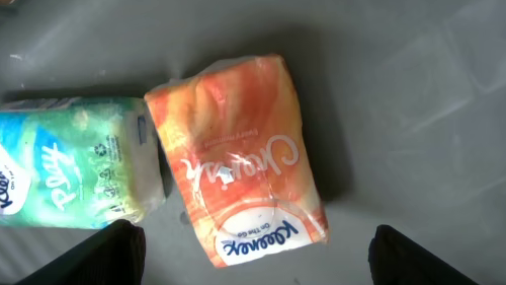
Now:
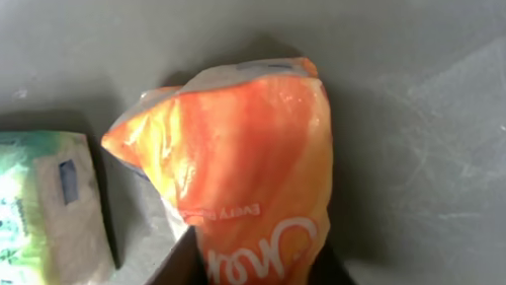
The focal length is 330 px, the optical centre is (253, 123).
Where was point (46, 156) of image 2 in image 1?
[130, 111]
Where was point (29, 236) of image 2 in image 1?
[122, 161]
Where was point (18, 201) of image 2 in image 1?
[116, 138]
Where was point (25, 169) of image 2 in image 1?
[121, 118]
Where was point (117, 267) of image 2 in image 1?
[166, 195]
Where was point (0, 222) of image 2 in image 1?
[105, 151]
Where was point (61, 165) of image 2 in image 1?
[138, 118]
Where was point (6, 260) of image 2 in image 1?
[108, 176]
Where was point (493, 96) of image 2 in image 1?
[417, 73]
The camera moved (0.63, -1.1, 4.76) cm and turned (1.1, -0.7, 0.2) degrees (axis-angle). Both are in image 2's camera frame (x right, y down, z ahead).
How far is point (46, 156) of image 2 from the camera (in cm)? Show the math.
In image 1: (130, 111)
Lens distortion: small
With the camera's turn undone = (130, 111) rotated by (-1.1, 0.7, -0.2) degrees = (135, 118)
Parallax in x = 135 - 46 = 89 px
Pixels from centre = 135 - 253 = -118 px
Depth = (focal length * move right - pixels from centre * move ahead) / parallax = (330 * 0.63 - (-118) * 4.76) / 89 = (207.9 - (-561.68)) / 89 = 769.58 / 89 = 8.6 cm
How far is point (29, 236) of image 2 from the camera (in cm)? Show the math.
In image 1: (122, 161)
Lens distortion: small
With the camera's turn undone = (122, 161) rotated by (-1.1, 0.7, -0.2) degrees = (126, 168)
Parallax in x = 126 - 29 = 97 px
Pixels from centre = 126 - 253 = -127 px
Depth = (focal length * move right - pixels from centre * move ahead) / parallax = (330 * 0.63 - (-127) * 4.76) / 97 = (207.9 - (-604.52)) / 97 = 812.42 / 97 = 8.4 cm
